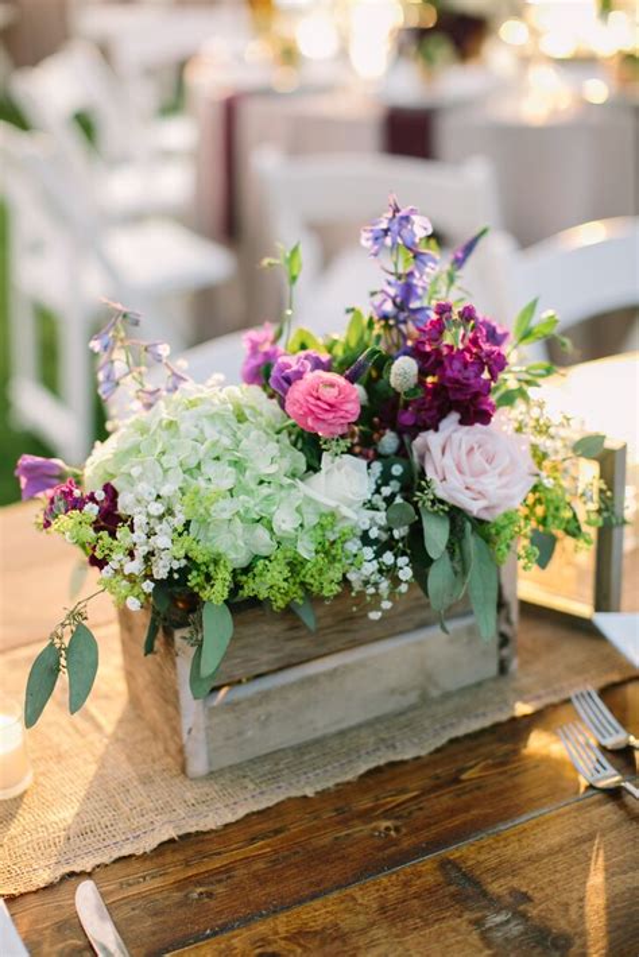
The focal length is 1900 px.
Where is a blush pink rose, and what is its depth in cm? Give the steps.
Position in the image: (476, 467)
Endpoints: (415, 438), (529, 489)
Size in the image = √((529 − 415)² + (489 − 438)²) = 125 px
Physical size ≈ 8.2 cm
Depth = focal length × physical size ÷ size in the image = 1900 × 8.2 ÷ 125 = 124.6 cm
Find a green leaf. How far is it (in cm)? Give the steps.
Position in the image: (484, 588)
Endpoints: (476, 533), (487, 639)
Size in the image = √((487 − 476)² + (639 − 533)²) = 107 px
Physical size ≈ 7.2 cm
Depth = focal length × physical size ÷ size in the image = 1900 × 7.2 ÷ 107 = 127.9 cm
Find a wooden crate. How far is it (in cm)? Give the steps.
Position in the image: (309, 674)
Endpoints: (136, 706), (514, 634)
Size in the image = √((514 − 136)² + (706 − 634)²) = 385 px
Physical size ≈ 27.2 cm
Depth = focal length × physical size ÷ size in the image = 1900 × 27.2 ÷ 385 = 134.2 cm
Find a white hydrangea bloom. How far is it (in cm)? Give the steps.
Position in the image: (209, 477)
Endpoints: (90, 456), (333, 507)
Size in the image = √((333 − 90)² + (507 − 456)²) = 248 px
Physical size ≈ 16.2 cm
Depth = focal length × physical size ÷ size in the image = 1900 × 16.2 ÷ 248 = 124.1 cm
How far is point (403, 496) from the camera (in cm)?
128.8
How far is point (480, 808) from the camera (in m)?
1.269
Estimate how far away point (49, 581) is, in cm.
160.5
